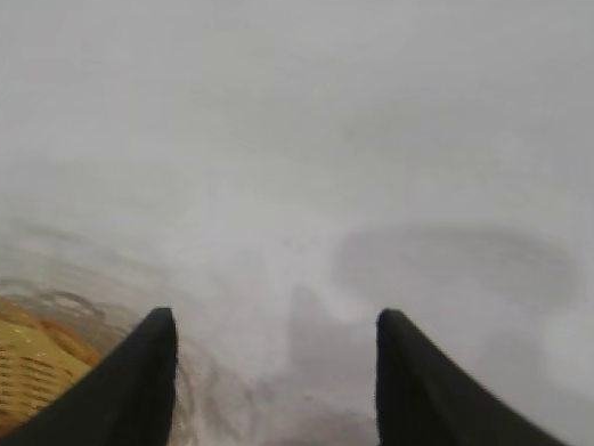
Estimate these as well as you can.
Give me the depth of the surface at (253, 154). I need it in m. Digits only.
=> 0.250
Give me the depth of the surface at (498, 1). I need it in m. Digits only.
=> 0.236
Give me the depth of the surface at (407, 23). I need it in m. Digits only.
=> 0.244
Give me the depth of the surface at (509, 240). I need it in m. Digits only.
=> 0.217
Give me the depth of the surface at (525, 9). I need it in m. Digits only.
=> 0.233
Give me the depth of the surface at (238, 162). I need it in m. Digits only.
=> 0.251
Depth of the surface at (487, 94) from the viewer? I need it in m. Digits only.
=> 0.230
